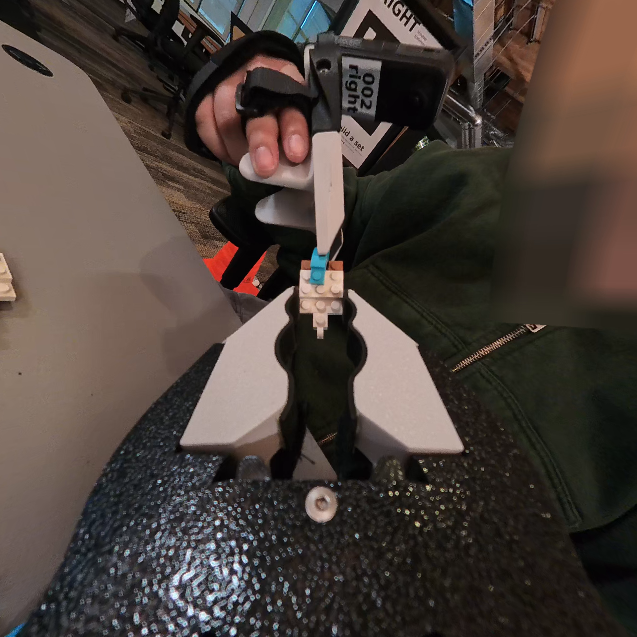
**Question:** From this vantage point, how far off is the small white studded brick assembly at (x=321, y=293)? Answer in a sentence.
**Answer:** The range from the camera to the small white studded brick assembly at (x=321, y=293) is 0.143 m.

**Question:** Depth estimate for the spot at pixel (x=395, y=407), please. Answer in a sentence.
**Answer:** The camera is separated from the spot at pixel (x=395, y=407) by 0.072 m.

**Question:** how far away is the spot at pixel (x=571, y=391) from the camera in this shot
Answer in a sentence.
**Answer:** The depth of the spot at pixel (x=571, y=391) is 0.206 m.

**Question:** Camera distance of the spot at pixel (x=330, y=293)? Answer in a sentence.
**Answer:** The range from the camera to the spot at pixel (x=330, y=293) is 0.145 m.

